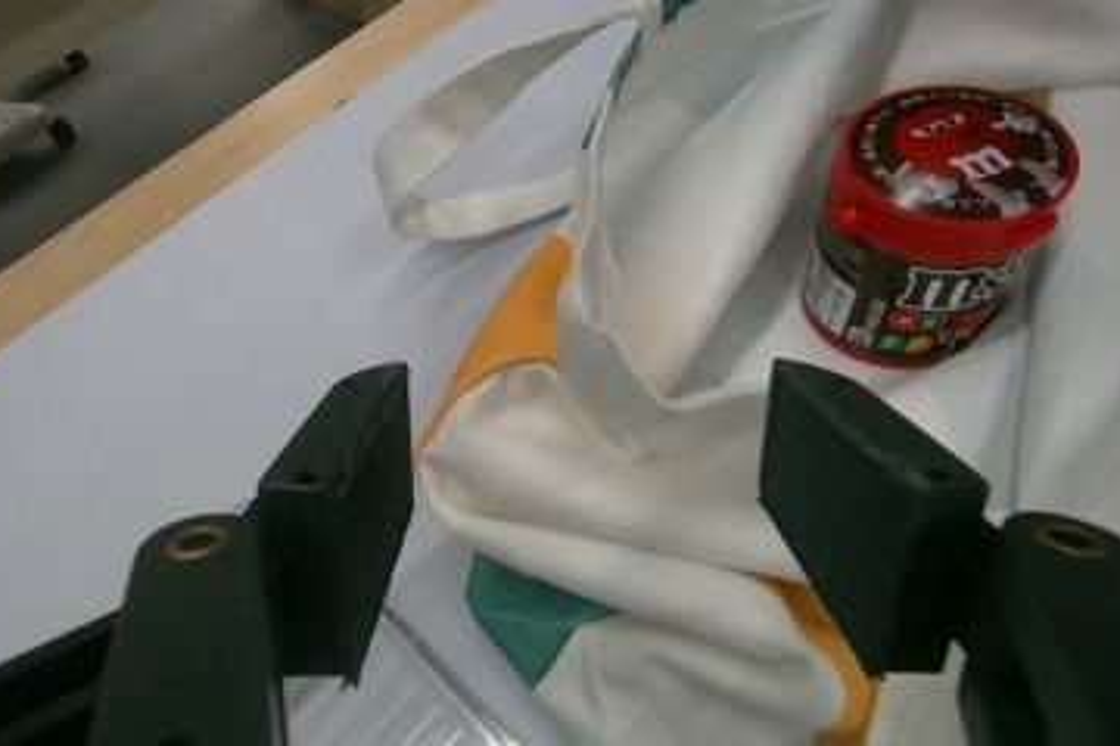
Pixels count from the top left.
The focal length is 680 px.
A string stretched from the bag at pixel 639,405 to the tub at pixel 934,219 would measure 10.2 centimeters.
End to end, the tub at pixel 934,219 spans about 9.1 centimeters.
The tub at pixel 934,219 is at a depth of 18.8 centimeters.
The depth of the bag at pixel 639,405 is 16.9 centimeters.
